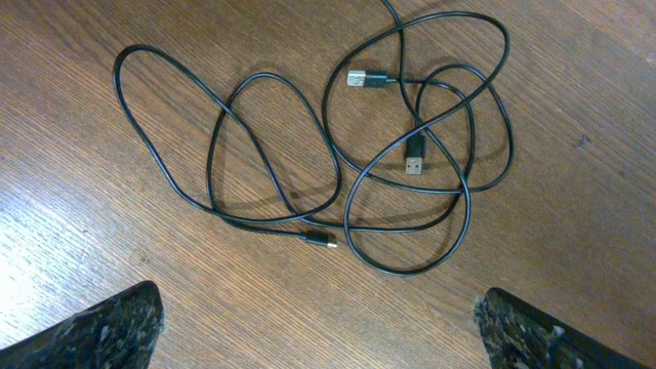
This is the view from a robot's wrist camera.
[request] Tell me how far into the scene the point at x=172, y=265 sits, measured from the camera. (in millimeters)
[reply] ~233 millimeters
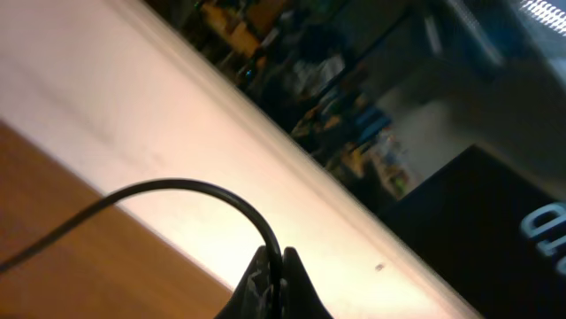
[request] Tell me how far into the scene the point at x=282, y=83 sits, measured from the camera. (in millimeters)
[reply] ~2618 millimeters
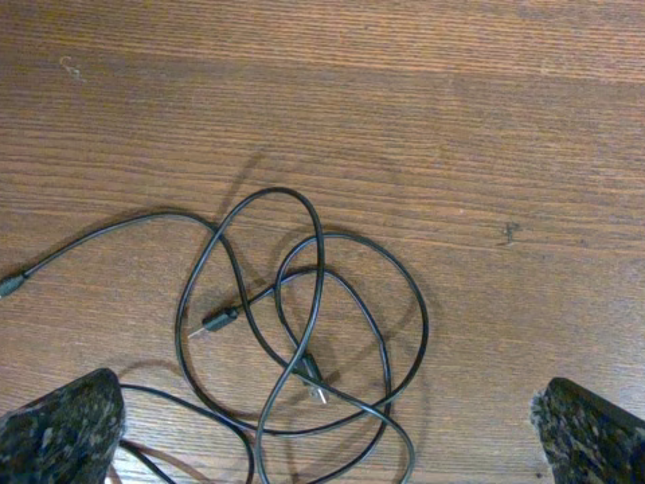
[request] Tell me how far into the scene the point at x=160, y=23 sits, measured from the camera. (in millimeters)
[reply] ~281 millimeters
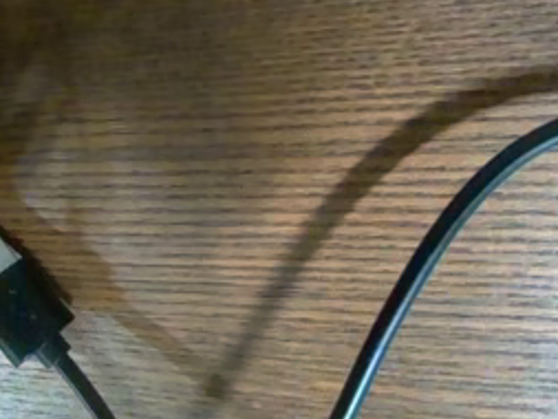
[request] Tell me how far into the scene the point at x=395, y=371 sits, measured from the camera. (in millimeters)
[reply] ~133 millimeters
